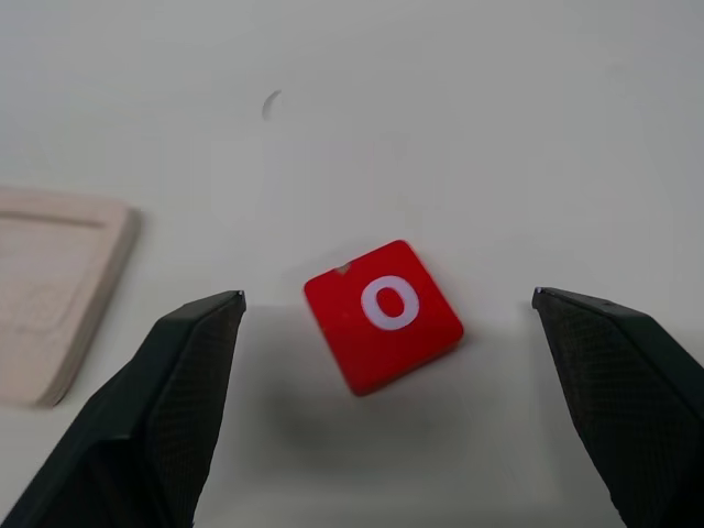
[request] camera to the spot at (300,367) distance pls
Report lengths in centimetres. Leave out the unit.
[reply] 10.9
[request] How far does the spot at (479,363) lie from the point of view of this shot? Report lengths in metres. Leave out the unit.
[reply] 0.109
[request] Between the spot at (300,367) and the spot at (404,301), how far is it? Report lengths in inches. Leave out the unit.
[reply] 1.2
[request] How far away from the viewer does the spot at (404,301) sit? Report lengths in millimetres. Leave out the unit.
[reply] 108
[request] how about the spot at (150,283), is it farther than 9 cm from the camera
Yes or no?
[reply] yes
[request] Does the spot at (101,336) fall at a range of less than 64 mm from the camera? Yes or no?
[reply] no
